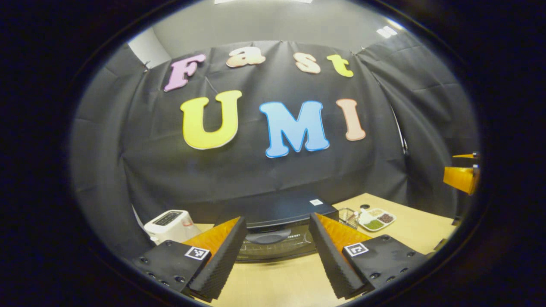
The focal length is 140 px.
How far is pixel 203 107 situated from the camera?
0.649 metres

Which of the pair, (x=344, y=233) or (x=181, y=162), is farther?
(x=181, y=162)

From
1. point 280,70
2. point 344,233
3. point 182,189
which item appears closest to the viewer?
point 344,233

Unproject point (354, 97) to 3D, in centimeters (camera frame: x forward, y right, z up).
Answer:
(81.1, 60.2, 47.4)

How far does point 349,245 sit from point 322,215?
285 mm

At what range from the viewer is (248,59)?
0.719 meters

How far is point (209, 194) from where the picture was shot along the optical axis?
2.064ft

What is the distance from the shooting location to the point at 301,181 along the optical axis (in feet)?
2.302

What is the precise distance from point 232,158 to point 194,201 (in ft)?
1.127

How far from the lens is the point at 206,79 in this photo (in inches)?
26.31

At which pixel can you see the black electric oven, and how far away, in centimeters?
(277,222), 31.2 centimeters

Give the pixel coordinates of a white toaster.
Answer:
(169, 224)

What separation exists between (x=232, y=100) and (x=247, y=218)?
2.109 feet

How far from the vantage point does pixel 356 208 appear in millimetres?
581

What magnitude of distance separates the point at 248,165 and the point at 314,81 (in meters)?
0.737

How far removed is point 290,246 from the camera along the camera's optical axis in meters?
0.311

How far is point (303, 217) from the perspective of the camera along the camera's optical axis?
1.052ft

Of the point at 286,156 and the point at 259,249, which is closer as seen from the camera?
the point at 259,249

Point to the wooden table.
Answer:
[281,282]

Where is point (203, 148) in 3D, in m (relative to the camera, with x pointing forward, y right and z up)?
(0.632, -0.351, 0.031)
